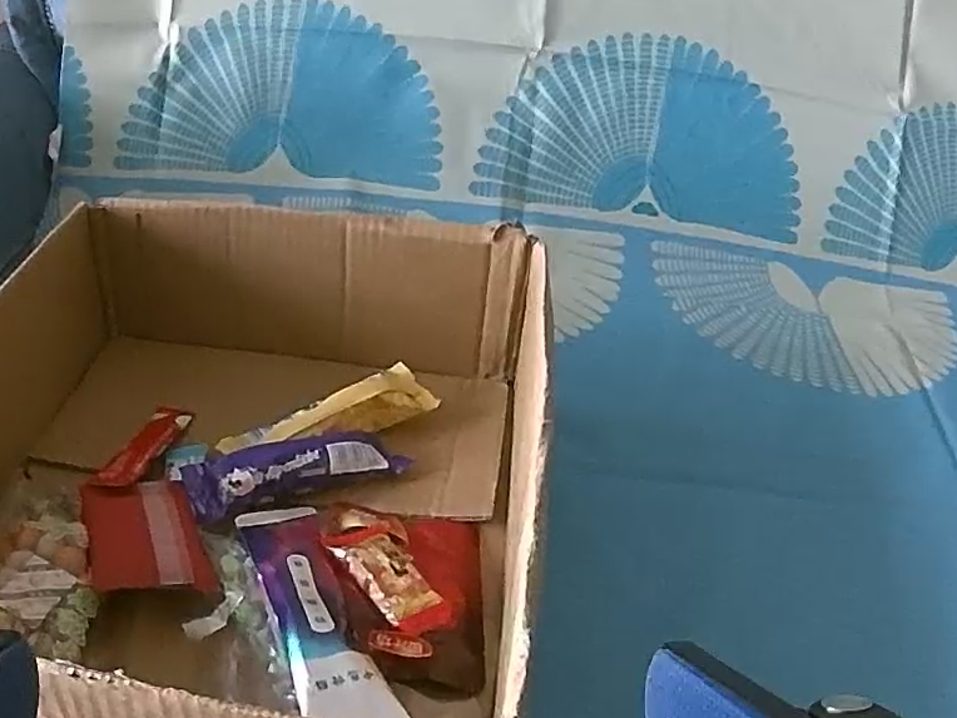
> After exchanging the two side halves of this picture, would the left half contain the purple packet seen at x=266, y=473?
no
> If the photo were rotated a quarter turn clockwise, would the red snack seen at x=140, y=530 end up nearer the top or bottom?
top
